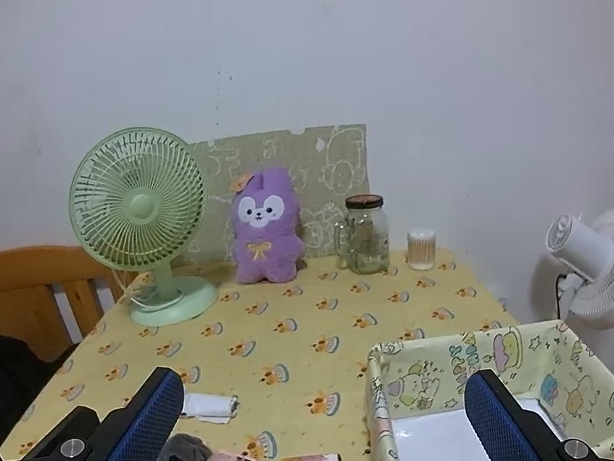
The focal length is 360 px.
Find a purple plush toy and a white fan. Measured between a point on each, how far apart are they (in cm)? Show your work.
Purple plush toy: at (266, 208), depth: about 65.9 cm
White fan: at (611, 253), depth: about 59.2 cm
Difference across the image: about 73.5 cm
Depth difference = 65.9 - 59.2 = 6.7 cm
Distance = sqrt(difference across the image^2 + depth difference^2) = sqrt(73.5^2 + 6.7^2) = 73.8 cm
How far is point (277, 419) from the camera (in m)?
0.35
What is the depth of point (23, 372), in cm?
64.0
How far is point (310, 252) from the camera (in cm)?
77.9
